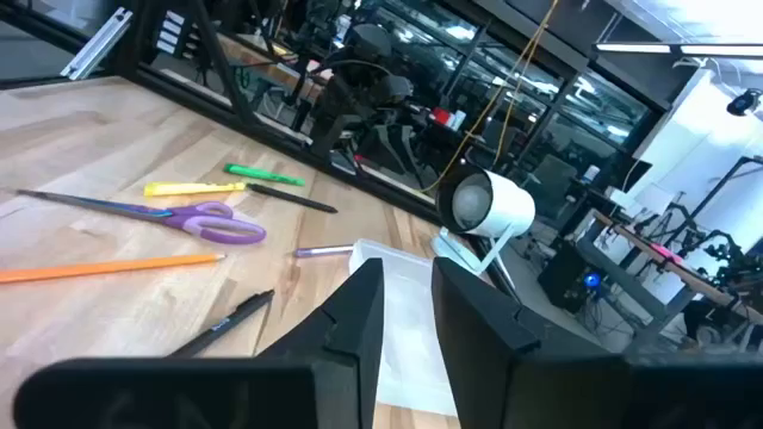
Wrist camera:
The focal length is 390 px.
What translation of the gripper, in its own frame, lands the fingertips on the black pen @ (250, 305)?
My fingers reach the black pen @ (250, 305) once I move 12.2 cm left, 13.3 cm down and 18.5 cm forward.
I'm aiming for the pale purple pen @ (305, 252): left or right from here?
Measured against the claw, the pale purple pen @ (305, 252) lies left.
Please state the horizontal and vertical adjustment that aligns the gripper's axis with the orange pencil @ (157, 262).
In gripper coordinates, pointing the fingers straight at the orange pencil @ (157, 262) calls for a shift of 19.9 cm left and 9.7 cm down.
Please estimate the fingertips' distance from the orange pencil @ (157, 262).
The orange pencil @ (157, 262) is located 29.4 cm from the end effector's fingertips.
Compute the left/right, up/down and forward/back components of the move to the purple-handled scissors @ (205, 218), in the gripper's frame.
Measured from the fingertips in the end effector's frame, the purple-handled scissors @ (205, 218) lie 19.3 cm left, 9.0 cm down and 27.8 cm forward.
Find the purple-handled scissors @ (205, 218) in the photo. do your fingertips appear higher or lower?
In the photo, the fingertips appear lower than the purple-handled scissors @ (205, 218).
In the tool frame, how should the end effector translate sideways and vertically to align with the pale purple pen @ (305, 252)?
In the end effector's frame, pointing the fingers straight at the pale purple pen @ (305, 252) calls for a shift of 10.0 cm left and 14.7 cm down.
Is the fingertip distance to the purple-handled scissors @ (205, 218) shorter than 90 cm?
yes
